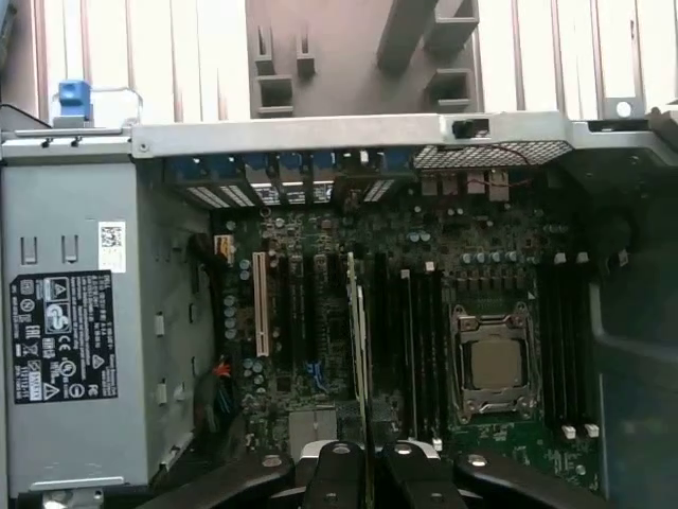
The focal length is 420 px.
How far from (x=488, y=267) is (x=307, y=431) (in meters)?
0.21

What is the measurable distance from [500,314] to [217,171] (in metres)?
0.26

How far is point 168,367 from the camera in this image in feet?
0.82

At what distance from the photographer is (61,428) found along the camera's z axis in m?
0.21

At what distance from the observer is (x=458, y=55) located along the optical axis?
0.39 metres

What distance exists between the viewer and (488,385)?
35.9 centimetres

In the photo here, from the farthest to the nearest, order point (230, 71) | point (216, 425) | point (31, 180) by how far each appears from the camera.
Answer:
point (230, 71) > point (216, 425) > point (31, 180)

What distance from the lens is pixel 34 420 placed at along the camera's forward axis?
20.6 centimetres

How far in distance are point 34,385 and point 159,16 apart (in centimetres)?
33.1

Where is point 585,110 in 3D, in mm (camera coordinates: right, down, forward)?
(236, -143, 395)

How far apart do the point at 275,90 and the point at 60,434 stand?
0.938ft

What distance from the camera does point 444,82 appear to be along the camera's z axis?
352mm

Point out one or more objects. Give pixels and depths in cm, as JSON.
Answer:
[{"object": "CPU socket", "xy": [493, 362], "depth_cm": 36.0}]

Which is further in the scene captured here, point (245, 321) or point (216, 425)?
point (245, 321)

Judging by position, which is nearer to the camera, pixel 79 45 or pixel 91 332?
pixel 91 332

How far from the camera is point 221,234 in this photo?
335mm

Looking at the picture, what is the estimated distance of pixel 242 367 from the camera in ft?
1.14

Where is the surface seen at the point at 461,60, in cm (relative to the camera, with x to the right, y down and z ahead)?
(11.5, -18.5, 38.6)
